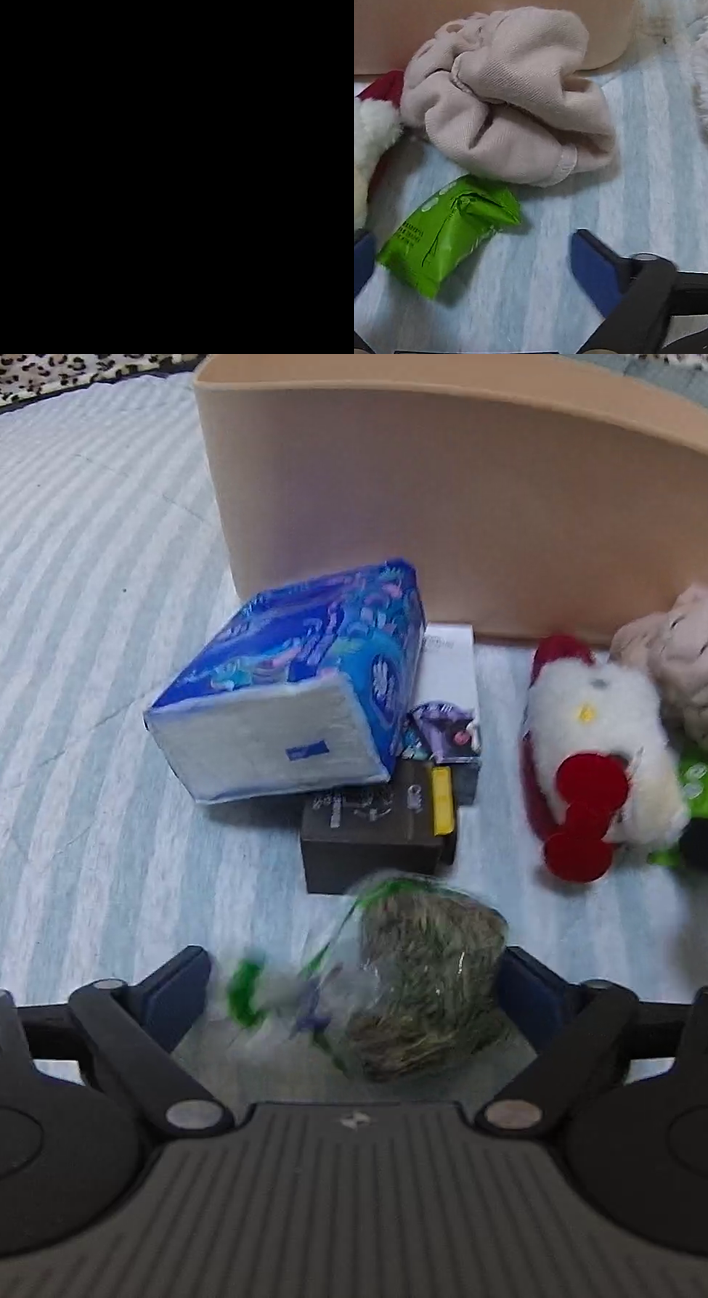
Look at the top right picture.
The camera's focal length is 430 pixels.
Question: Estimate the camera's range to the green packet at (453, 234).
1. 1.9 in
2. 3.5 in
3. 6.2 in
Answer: 3. 6.2 in

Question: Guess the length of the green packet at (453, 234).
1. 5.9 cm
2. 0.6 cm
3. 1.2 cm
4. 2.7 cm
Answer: 1. 5.9 cm

